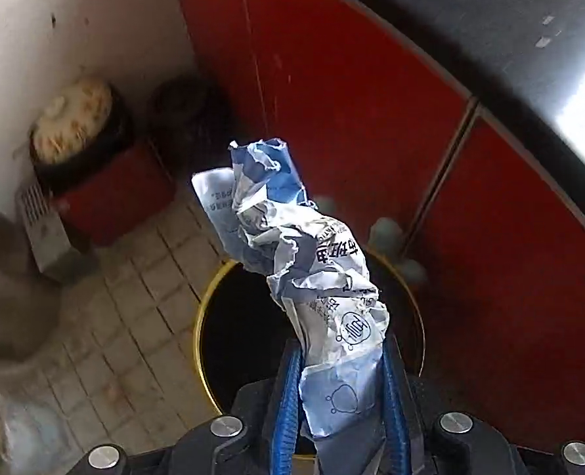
[request] Tell me the distance from the viewpoint to pixel <136, 49>.
[reply] approx. 884 mm
[request] Tell me the distance from the viewpoint to pixel <28, 428>.
[reply] approx. 689 mm
[request] Tell me the distance from the viewpoint to pixel <310, 84>.
[reply] approx. 519 mm
[request] Tell me the distance from the viewpoint to pixel <30, 409>.
[reply] approx. 746 mm
[request] Tell me the distance from the viewpoint to pixel <158, 395>.
[reply] approx. 870 mm
[request] Tell me the distance from the viewpoint to pixel <510, 86>.
[reply] approx. 191 mm
